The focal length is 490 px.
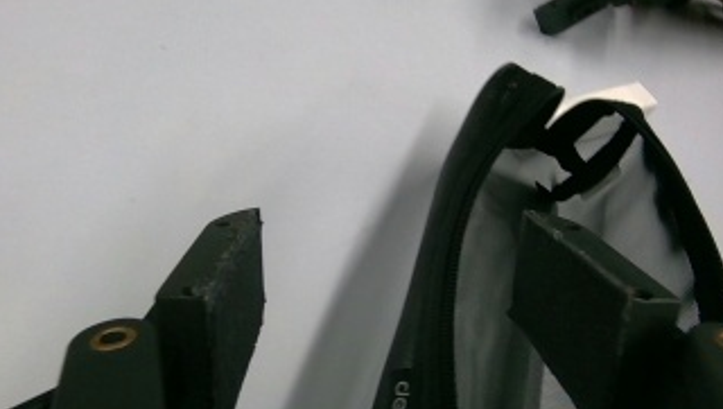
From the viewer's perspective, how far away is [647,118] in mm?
299

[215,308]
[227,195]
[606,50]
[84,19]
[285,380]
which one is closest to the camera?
[215,308]

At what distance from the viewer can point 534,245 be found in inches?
3.81

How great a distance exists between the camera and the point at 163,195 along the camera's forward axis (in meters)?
0.209

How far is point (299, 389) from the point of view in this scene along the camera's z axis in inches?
6.90

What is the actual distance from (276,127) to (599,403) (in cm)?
19.5

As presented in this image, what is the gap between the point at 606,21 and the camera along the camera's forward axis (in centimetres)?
35.0

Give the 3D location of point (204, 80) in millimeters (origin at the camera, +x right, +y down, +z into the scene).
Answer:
(-80, -63, 249)

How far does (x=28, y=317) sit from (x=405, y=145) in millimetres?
177

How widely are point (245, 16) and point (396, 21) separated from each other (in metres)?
0.092

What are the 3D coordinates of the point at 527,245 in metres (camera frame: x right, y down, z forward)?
(0.034, 0.008, 0.100)

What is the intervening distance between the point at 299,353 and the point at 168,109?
13.4 cm

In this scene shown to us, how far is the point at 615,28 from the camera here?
34.8 centimetres

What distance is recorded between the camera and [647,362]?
7.3cm

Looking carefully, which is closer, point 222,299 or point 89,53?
point 222,299

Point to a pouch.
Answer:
[495,127]

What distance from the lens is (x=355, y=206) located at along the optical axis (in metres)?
0.223

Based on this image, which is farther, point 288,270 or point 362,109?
point 362,109
